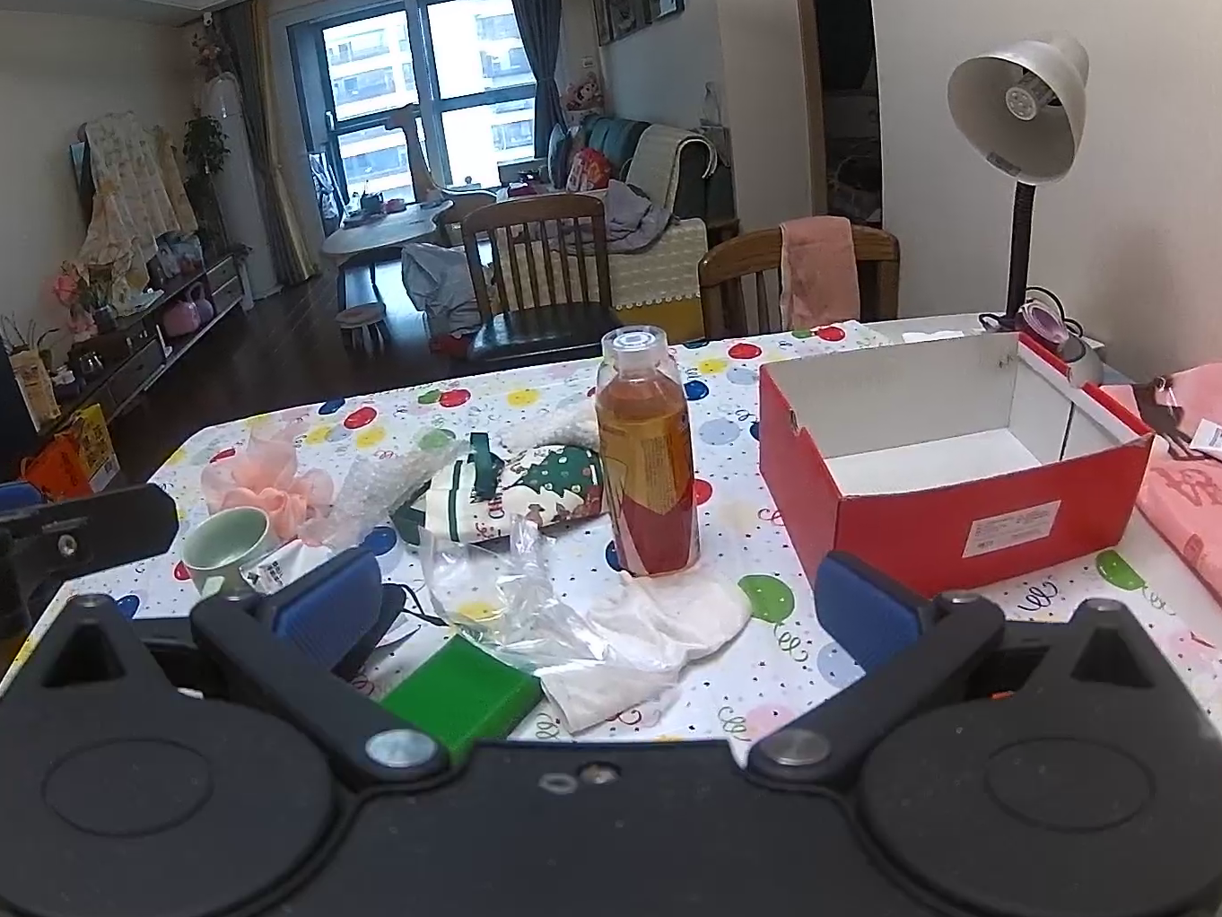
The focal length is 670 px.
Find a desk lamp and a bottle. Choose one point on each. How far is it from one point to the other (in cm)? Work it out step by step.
Desk lamp: pixel (1016, 101), depth ≈ 48.1 cm
Bottle: pixel (642, 414), depth ≈ 43.0 cm
Offset across the image ≈ 44.8 cm
Depth offset = 48.1 - 43.0 = 5.1 cm
Straight-line distance = sqrt(offset across the image^2 + depth offset^2) = sqrt(44.8^2 + 5.1^2) = 45.1 cm
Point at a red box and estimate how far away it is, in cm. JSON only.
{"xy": [952, 462], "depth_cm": 54.9}
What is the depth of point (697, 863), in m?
0.046
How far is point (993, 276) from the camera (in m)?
0.949
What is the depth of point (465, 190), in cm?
435.0
